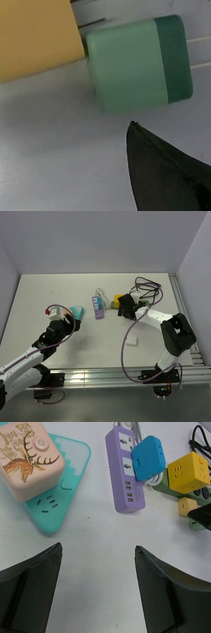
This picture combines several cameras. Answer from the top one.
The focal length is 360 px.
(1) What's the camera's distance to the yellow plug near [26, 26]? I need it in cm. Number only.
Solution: 15.3
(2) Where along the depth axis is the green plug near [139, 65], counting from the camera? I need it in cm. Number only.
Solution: 16.7
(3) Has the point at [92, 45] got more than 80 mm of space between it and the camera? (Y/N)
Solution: Y
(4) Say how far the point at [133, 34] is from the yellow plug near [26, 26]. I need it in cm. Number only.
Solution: 4.8
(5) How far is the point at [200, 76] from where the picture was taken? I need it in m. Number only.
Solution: 0.202
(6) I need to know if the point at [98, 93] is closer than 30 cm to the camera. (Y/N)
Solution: Y
